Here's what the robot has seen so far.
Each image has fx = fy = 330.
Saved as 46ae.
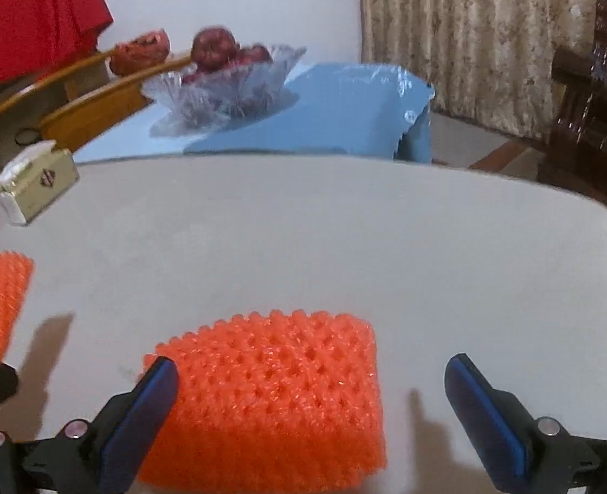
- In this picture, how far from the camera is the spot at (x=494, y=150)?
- around 1441 mm
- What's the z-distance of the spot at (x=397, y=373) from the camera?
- around 148 mm
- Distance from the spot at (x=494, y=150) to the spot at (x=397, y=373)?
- around 1683 mm
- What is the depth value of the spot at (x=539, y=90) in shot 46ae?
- around 1341 mm
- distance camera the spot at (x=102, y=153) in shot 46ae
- around 488 mm
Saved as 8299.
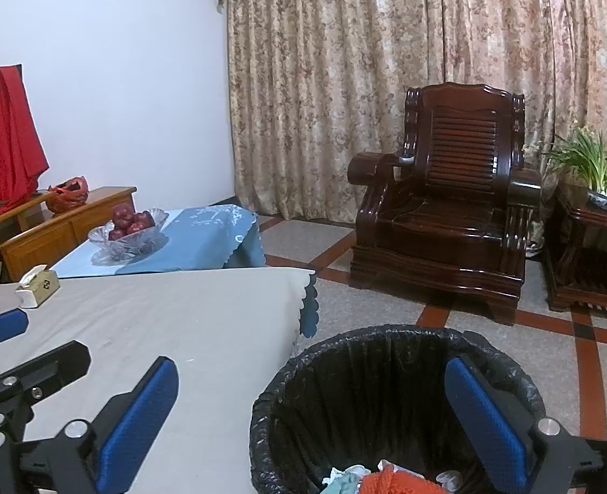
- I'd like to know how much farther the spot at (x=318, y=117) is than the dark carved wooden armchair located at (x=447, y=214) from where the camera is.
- around 850 mm
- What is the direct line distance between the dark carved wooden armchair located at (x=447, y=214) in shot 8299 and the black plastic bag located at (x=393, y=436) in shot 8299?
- around 1231 mm
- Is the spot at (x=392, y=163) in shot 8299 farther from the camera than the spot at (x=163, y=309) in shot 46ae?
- yes
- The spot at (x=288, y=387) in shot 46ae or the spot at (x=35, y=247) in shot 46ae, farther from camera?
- the spot at (x=35, y=247) in shot 46ae
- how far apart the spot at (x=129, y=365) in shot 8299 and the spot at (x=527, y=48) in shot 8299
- around 2287 mm
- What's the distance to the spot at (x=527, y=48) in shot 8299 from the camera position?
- around 1360 mm
